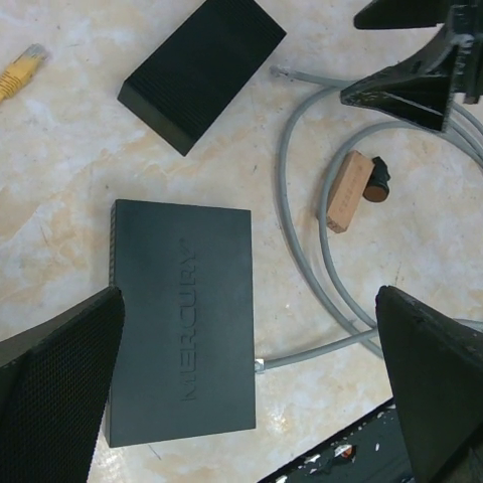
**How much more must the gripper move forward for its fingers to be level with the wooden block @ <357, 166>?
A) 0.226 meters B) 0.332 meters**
A) 0.226 meters

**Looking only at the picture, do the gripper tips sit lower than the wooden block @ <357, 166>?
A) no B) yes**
B) yes

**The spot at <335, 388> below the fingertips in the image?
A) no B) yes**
B) yes

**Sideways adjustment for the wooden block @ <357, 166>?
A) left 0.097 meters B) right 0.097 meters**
B) right 0.097 meters

